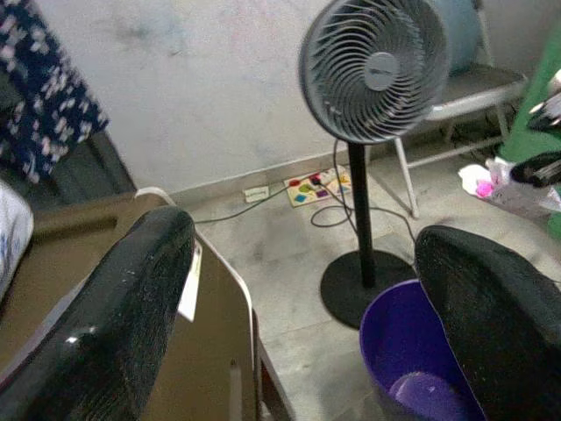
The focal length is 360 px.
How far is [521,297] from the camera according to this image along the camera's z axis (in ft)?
0.206

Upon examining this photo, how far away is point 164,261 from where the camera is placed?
0.076 meters

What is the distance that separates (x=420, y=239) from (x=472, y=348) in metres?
0.033

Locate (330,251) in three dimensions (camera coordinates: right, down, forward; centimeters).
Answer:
(15.8, 13.2, 118.8)

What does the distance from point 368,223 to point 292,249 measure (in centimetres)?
39.5

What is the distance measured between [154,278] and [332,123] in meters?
0.590

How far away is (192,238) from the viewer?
10.0cm

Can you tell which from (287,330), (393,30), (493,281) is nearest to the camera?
(493,281)

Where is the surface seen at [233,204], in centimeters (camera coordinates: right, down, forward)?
(-20.4, -2.8, 149.0)

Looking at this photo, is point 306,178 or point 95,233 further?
point 306,178

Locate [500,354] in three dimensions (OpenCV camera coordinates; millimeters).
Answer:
(41, 27, 67)

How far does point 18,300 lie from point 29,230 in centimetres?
7.7

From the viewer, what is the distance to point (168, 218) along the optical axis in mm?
87

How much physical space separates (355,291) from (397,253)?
0.209 metres

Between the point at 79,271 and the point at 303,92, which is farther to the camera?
the point at 303,92

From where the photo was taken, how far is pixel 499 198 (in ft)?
1.280

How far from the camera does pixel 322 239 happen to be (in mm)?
1239

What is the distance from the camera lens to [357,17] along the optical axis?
558mm

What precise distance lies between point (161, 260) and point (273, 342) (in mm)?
960

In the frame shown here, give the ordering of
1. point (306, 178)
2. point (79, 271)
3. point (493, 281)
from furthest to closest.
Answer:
point (306, 178) > point (79, 271) > point (493, 281)

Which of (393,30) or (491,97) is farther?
(491,97)

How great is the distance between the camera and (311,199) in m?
1.415

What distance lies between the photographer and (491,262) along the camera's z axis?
72mm
